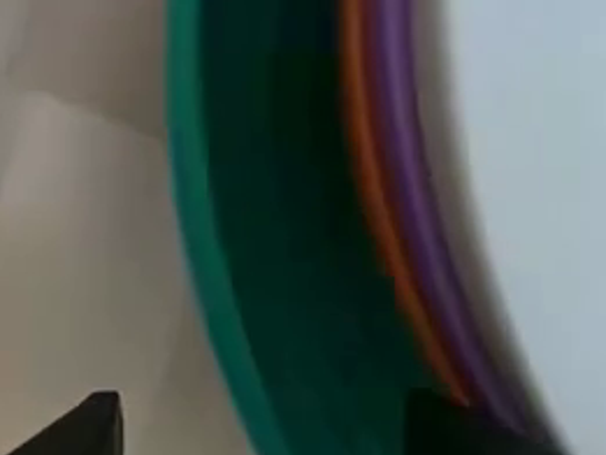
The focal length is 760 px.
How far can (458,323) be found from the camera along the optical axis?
107 millimetres

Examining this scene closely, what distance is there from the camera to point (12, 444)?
131 mm

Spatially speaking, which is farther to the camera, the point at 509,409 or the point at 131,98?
the point at 131,98

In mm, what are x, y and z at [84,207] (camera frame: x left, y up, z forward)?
(41, 4, 140)

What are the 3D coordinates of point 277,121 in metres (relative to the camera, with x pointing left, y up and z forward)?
(0.004, 0.016, 0.114)

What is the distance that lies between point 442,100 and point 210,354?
70 millimetres

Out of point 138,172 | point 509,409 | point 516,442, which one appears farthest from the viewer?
point 138,172

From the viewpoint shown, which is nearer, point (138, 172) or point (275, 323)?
point (275, 323)

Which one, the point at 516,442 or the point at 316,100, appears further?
the point at 316,100

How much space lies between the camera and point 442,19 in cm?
10.4

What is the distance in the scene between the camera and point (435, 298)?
0.107m

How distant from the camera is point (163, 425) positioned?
14.3 cm

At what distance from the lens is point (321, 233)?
0.388 ft

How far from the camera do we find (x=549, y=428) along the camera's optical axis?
0.362ft

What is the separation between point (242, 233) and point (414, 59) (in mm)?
33

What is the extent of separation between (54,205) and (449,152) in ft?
0.240

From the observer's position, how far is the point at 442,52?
0.104 meters

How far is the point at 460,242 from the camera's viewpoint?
0.106m

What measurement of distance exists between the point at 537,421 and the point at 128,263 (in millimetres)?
77

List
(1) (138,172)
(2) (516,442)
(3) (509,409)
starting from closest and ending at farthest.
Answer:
(2) (516,442), (3) (509,409), (1) (138,172)

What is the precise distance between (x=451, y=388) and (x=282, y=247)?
32 millimetres

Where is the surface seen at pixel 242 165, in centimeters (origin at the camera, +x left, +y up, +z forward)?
(0.9, 0.9, 10.9)
